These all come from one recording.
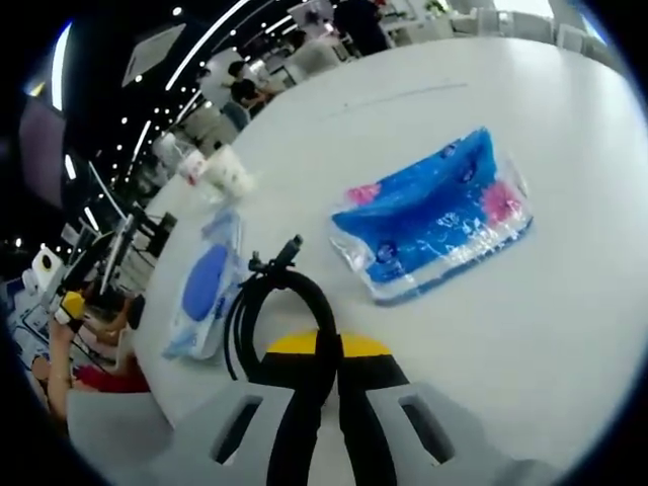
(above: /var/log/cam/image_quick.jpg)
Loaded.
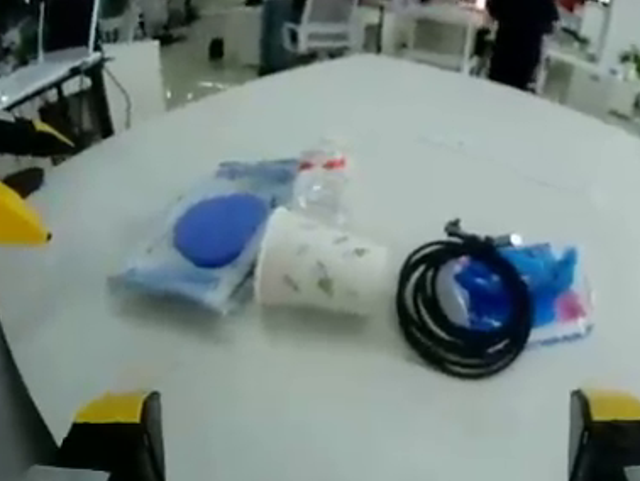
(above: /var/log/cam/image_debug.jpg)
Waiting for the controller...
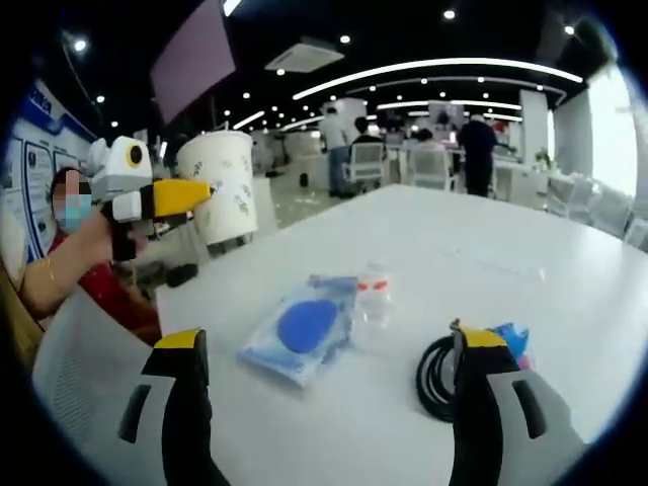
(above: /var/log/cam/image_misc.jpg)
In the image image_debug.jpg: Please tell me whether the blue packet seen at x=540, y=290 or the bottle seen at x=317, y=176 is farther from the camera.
The bottle is the farther one.

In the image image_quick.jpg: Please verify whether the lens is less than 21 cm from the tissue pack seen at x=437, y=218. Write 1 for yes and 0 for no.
1

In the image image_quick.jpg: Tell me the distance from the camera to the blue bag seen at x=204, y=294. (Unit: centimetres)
The depth is 21.5 cm.

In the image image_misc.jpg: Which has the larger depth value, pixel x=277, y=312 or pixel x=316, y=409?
Looks like pixel x=277, y=312.

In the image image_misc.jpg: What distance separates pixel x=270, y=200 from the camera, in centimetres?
Maybe 212.3 cm.

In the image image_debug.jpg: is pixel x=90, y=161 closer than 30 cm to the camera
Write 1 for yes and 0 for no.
0

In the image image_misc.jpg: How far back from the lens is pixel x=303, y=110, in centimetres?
Approximately 455.3 cm.

